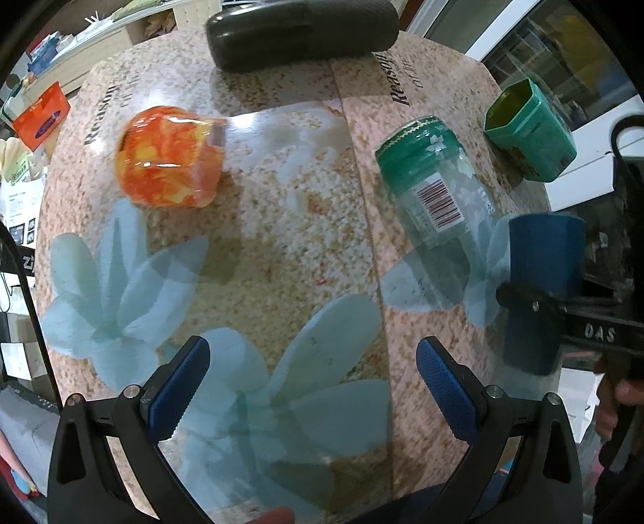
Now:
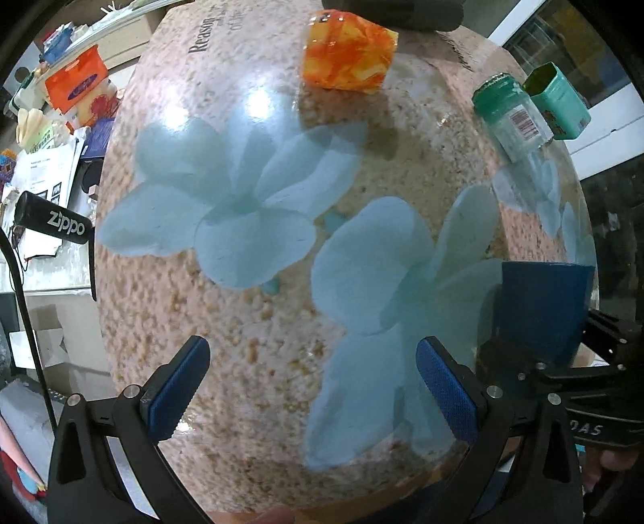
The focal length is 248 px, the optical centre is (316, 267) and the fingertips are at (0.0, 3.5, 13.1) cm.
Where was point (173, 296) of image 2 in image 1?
[86, 386]
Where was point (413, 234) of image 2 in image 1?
[242, 365]
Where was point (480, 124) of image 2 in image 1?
[386, 195]
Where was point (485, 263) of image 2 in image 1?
[344, 387]
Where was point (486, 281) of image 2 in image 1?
[346, 403]
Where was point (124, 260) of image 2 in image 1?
[57, 355]
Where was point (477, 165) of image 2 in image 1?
[360, 265]
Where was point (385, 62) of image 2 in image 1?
[188, 184]
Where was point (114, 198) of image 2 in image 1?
[44, 304]
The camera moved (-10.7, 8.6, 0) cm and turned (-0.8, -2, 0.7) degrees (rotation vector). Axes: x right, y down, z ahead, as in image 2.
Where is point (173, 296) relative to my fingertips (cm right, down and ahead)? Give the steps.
Match in image 1: (86, 386)
Lens distortion: too large to triangulate
Depth ≈ 13.2 cm
Right of the camera ≈ -8.7 cm
Down from the camera ≈ 1.7 cm
Offset = (right, down, depth) - fingertips = (-8.7, 1.7, 13.2) - (0.0, 3.5, 13.1) = (-8.7, -1.8, 0.1) cm
Between the fingers? no
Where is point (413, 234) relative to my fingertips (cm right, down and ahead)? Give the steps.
Match in image 1: (242, 365)
Lens distortion: small
With the camera's turn undone = (242, 365) rotated by (0.8, 2, -0.7) degrees = (253, 361)
Shift in x = 253 - 413 = -160 px
Pixels from centre = 253 - 316 = -63 px
Depth = (focal length * move right - pixels from centre * move ahead) / shift = (248 * (-10.7) - (-63) * 0) / (-160) = (-2653.6 - 0) / (-160) = -2653.6 / (-160) = 16.6 cm
Right of the camera ≈ 6.9 cm
Down from the camera ≈ -2.4 cm
Offset = (right, down, depth) - fingertips = (6.9, -2.4, 16.6) - (0.0, 3.5, 13.1) = (6.9, -5.9, 3.5) cm
Between the fingers? no
